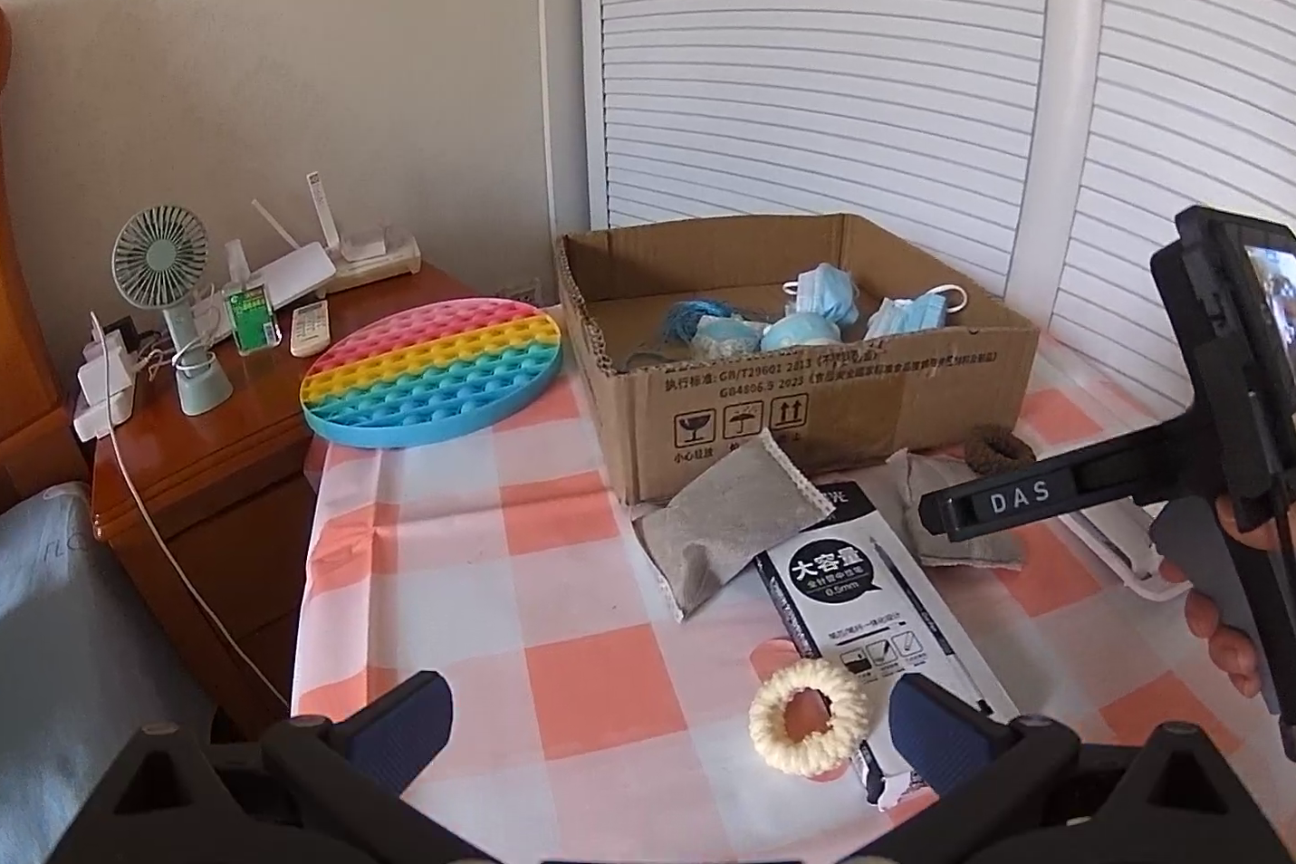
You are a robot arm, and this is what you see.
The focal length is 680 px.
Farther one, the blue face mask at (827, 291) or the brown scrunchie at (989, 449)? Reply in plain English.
The blue face mask is deeper.

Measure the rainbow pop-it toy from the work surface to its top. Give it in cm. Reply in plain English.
It's 1.5 cm tall.

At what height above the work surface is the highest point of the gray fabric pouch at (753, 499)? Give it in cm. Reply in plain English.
Its top is 3.7 cm up.

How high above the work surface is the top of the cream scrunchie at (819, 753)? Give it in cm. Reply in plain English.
It reaches 3.1 cm.

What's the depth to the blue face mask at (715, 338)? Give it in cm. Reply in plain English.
Close to 39.6 cm.

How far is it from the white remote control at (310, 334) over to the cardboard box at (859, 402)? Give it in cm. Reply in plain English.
My estimate is 57.1 cm.

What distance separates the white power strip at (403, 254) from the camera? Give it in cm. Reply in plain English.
Roughly 77.8 cm.

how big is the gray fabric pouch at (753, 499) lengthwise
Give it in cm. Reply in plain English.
Roughly 7.8 cm.

